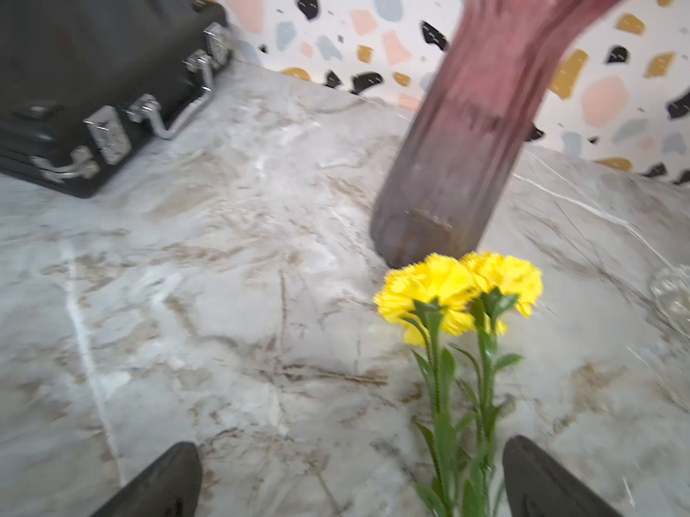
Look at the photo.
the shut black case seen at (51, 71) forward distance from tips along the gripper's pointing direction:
258 millimeters
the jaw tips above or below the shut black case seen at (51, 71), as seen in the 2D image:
below
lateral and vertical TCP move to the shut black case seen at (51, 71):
left by 259 millimeters / up by 113 millimeters
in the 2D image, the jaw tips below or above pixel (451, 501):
above
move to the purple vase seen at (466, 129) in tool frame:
right by 75 millimeters / up by 75 millimeters / forward by 158 millimeters
